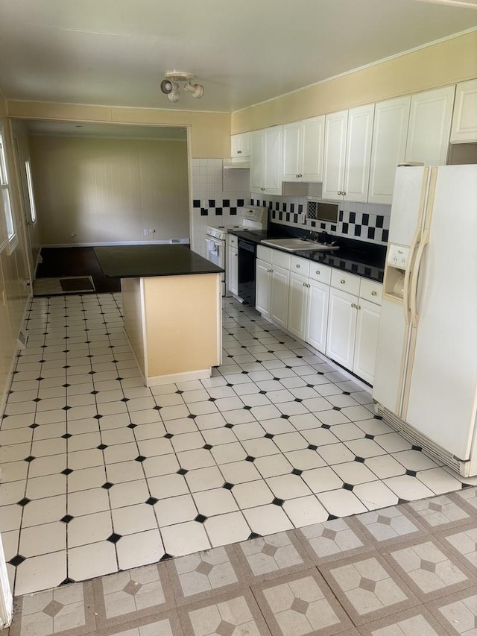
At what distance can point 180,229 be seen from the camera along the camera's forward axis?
1097 cm

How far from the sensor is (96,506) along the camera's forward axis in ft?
7.71

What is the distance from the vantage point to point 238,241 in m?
5.73

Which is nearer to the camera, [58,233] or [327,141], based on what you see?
[327,141]

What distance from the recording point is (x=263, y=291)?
5.26 m

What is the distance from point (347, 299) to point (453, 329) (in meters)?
1.23

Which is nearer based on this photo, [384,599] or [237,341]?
[384,599]

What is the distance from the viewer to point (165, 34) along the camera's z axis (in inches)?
117

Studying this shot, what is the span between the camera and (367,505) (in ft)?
7.80

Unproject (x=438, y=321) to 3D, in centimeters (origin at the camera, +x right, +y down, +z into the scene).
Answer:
(113, 2, 262)

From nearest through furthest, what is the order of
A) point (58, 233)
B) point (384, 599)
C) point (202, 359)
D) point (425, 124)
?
point (384, 599), point (425, 124), point (202, 359), point (58, 233)

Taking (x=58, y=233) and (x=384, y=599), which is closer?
(x=384, y=599)

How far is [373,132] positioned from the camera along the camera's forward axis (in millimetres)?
3670

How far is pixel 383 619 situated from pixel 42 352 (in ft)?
12.1

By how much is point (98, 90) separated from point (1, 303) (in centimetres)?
258

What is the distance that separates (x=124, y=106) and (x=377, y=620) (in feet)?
19.2

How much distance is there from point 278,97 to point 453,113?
257cm

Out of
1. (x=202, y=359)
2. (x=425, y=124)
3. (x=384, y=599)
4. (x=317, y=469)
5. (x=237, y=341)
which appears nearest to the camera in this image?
(x=384, y=599)

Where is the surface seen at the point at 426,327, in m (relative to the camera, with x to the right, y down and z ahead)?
(1.10, 0.06, 2.70)

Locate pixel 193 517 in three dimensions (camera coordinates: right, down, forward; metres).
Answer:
(-0.22, 0.98, 2.28)

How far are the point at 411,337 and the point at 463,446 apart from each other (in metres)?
0.68

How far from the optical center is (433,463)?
2.74 m

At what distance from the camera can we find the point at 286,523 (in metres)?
2.26
